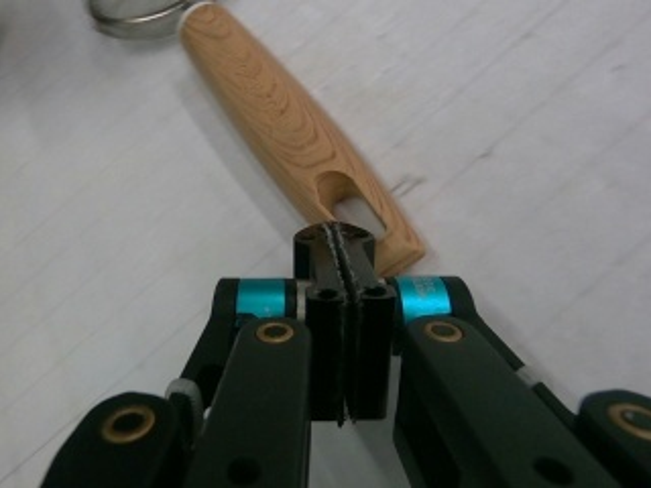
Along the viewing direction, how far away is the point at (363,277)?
78 millimeters

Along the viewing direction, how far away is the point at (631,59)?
116 millimeters

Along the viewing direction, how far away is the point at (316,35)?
157 millimeters

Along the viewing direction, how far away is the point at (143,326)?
126 millimeters

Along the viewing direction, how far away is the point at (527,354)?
94 millimeters

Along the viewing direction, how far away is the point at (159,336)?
122 millimeters

